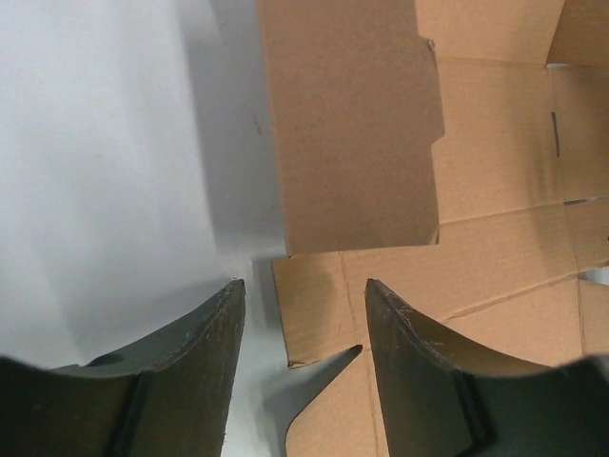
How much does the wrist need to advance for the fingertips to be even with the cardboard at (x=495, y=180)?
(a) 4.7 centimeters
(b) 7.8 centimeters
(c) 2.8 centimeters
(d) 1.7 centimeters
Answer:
b
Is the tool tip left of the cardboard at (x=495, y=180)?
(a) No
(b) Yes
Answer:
b
